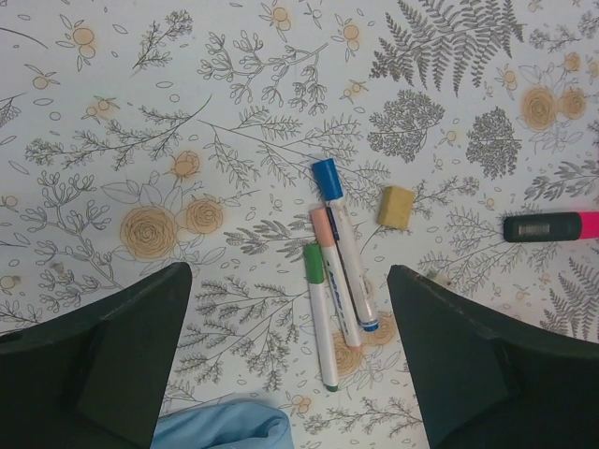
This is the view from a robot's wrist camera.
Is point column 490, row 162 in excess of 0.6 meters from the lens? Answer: No
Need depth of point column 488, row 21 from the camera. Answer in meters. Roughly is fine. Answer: Approx. 0.32 meters
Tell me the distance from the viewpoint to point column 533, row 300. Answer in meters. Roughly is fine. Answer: Approx. 0.35 meters
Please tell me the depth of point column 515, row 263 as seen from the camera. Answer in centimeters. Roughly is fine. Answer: Approx. 34 centimeters
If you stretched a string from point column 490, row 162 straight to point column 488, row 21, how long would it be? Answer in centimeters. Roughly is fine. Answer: Approx. 12 centimeters
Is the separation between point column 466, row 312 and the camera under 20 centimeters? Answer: Yes
